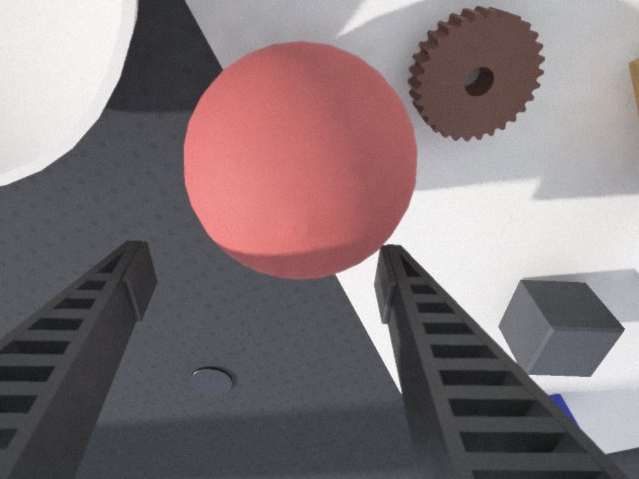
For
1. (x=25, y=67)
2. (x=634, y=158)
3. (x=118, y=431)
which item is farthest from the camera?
(x=118, y=431)

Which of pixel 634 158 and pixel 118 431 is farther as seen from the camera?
pixel 118 431

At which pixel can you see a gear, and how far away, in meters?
(493, 82), 0.130 meters

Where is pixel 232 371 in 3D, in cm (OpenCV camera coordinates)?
(-4.9, 7.4, 22.8)

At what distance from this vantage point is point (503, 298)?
0.20 meters

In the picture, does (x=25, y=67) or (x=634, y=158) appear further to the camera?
(x=634, y=158)

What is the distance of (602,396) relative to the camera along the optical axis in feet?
0.82

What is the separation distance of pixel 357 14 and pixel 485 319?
0.506ft

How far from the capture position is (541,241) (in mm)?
182

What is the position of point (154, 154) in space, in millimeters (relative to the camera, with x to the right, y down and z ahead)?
(-63, -32, 153)

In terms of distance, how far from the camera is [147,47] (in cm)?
13.2

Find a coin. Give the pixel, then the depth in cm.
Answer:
(211,380), 22.9 cm

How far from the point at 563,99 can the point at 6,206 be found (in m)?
0.22

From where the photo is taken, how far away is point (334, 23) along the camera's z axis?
13.0cm

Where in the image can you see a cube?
(558,328)

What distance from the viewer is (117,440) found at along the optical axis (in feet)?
0.87

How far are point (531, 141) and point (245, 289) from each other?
0.13 meters

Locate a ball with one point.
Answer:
(300, 160)

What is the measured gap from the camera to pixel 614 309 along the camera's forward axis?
0.21 meters

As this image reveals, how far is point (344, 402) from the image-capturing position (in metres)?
0.25

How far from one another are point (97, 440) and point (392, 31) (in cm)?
29.5
